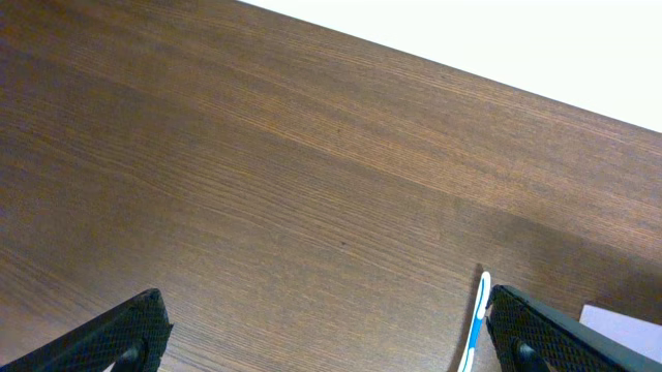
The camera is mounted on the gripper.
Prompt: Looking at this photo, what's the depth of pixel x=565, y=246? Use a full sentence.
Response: The photo places pixel x=565, y=246 at a depth of 14.6 inches.

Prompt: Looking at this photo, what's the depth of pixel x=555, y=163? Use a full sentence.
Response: The photo places pixel x=555, y=163 at a depth of 15.2 inches.

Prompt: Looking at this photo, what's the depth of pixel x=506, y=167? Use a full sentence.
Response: The photo places pixel x=506, y=167 at a depth of 15.1 inches.

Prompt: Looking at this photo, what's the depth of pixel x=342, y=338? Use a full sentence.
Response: The photo places pixel x=342, y=338 at a depth of 14.1 inches.

